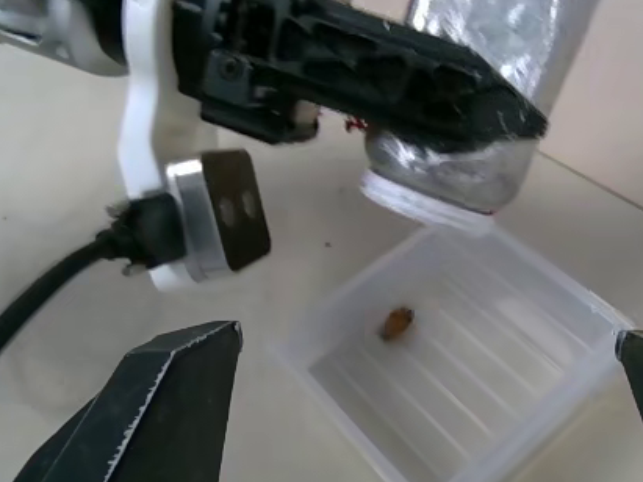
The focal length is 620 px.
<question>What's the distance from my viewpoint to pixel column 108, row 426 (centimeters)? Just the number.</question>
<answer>6.7</answer>
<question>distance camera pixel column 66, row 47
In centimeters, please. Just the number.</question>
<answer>20.2</answer>
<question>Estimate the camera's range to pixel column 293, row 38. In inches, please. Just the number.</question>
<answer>6.8</answer>
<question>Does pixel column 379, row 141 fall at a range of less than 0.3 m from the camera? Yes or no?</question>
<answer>yes</answer>
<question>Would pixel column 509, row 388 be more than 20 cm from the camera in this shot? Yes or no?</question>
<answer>yes</answer>
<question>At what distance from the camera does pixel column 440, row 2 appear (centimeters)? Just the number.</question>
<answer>17.3</answer>
